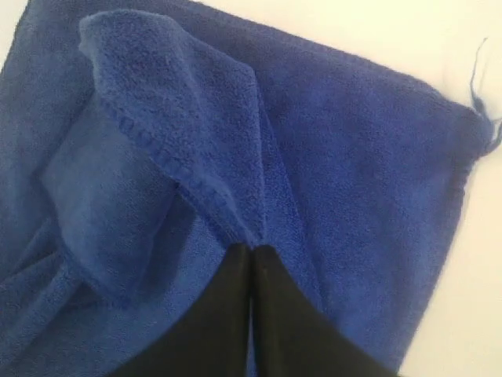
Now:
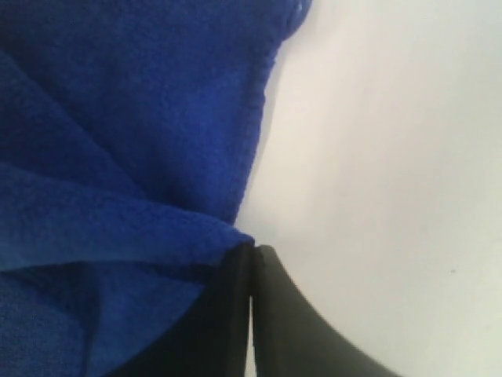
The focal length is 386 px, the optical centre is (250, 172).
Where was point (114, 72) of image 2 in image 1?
[364, 174]
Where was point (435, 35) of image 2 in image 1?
out of view
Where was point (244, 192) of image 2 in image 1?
[449, 263]
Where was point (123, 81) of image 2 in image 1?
[369, 179]
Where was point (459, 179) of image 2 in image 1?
out of view
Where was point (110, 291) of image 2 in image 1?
[347, 317]
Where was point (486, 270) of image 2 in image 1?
out of view
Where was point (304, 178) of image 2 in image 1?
[498, 260]
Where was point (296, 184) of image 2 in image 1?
[491, 263]
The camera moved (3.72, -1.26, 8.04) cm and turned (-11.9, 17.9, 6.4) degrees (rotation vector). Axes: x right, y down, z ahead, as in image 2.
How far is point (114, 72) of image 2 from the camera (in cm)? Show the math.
Match in image 1: (364, 174)
Lens distortion: small
With the camera's turn undone = (364, 174) rotated by (11.9, -17.9, -6.4) degrees = (236, 88)
Disparity in x = 236 − 114 = 122 px
Pixels from centre = 236 − 250 = -14 px
Depth = (focal length × move right − pixels from centre × move ahead) / disparity = (386 × 3.72 − (-14) × 8.04) / 122 = (1435.92 − (-112.56)) / 122 = 1548.48 / 122 = 12.7 cm
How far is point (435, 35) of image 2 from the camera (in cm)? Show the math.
Match in image 1: out of view, so can't triangulate
Depth by eye ≈ 13.5 cm
